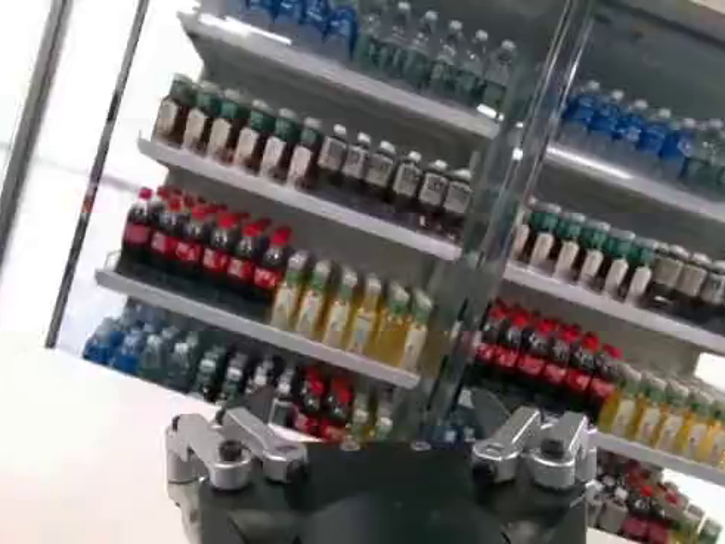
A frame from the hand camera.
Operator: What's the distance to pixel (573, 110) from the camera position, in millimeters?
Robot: About 1377 millimeters.
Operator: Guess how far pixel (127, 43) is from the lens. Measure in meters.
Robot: About 1.155 meters.
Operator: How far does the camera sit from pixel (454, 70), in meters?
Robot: About 1.328 meters.
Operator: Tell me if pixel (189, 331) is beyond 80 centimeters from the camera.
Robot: Yes.
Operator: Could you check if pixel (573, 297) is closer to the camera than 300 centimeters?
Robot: Yes.
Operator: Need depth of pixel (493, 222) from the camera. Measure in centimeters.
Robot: About 120.1 centimeters.
